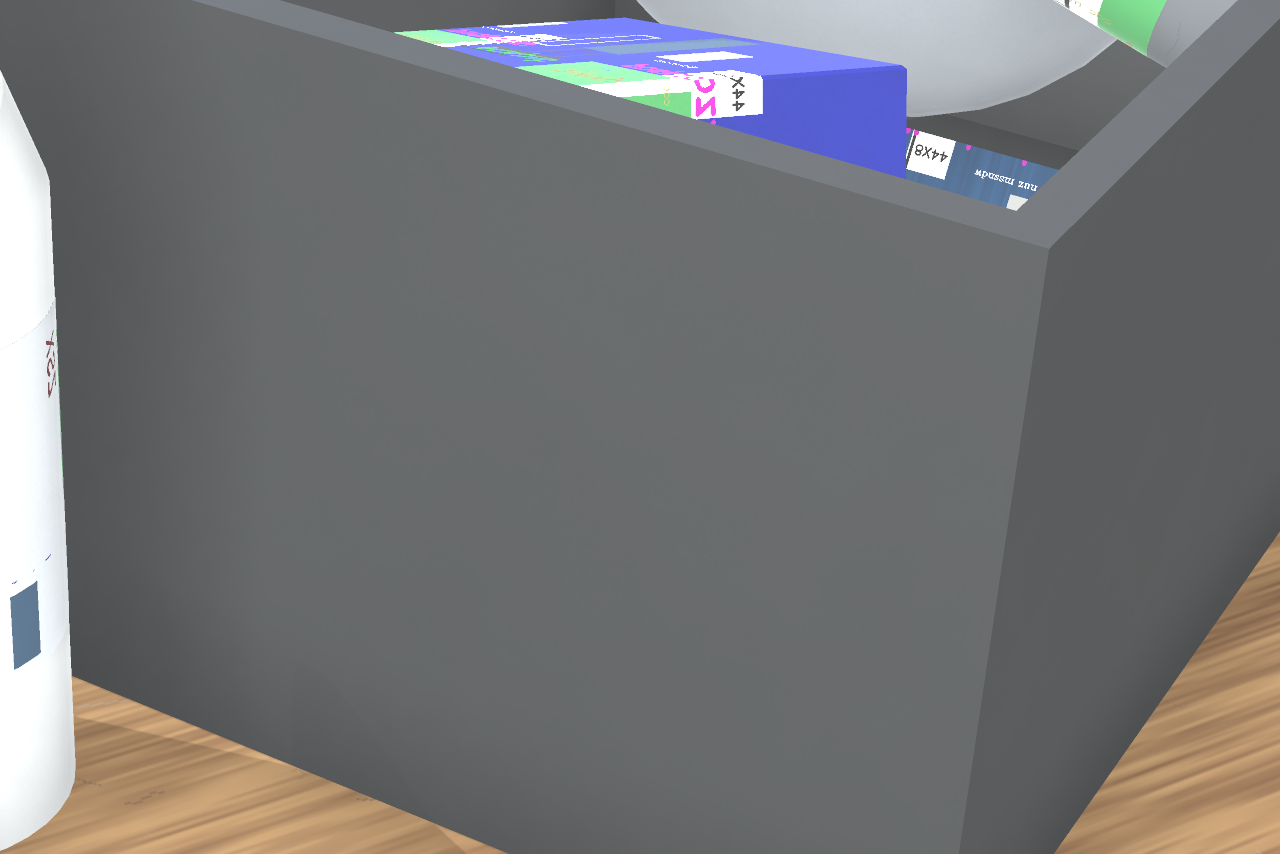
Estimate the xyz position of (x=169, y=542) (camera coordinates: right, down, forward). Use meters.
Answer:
(-0.099, 0.024, 0.619)

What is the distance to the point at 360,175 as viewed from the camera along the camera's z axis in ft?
1.807

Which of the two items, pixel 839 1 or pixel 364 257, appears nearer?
pixel 364 257

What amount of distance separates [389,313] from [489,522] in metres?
0.046

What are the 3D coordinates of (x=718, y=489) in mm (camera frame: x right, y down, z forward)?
(14, 12, 541)

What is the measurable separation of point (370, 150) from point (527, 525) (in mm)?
79

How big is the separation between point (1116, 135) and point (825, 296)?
6.2 centimetres

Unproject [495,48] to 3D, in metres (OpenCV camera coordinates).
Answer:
(-0.032, -0.084, 0.651)

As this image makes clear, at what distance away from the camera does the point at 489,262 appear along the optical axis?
1.787 ft

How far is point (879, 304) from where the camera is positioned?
50.6 cm

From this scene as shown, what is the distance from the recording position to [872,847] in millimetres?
560

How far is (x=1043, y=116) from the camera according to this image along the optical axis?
91.9cm

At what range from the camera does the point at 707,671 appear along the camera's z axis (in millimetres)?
561

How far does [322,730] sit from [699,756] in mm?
93

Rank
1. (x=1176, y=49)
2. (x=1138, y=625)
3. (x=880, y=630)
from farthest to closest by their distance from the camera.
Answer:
(x=1176, y=49) → (x=1138, y=625) → (x=880, y=630)

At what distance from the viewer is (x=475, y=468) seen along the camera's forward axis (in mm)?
568

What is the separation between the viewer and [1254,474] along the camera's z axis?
68.8cm

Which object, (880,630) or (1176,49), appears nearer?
(880,630)

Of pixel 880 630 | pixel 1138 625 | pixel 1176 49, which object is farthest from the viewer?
pixel 1176 49

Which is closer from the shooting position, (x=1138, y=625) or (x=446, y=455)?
(x=446, y=455)

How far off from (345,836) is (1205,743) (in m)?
0.194

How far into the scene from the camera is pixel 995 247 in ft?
1.609

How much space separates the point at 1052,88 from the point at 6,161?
452mm
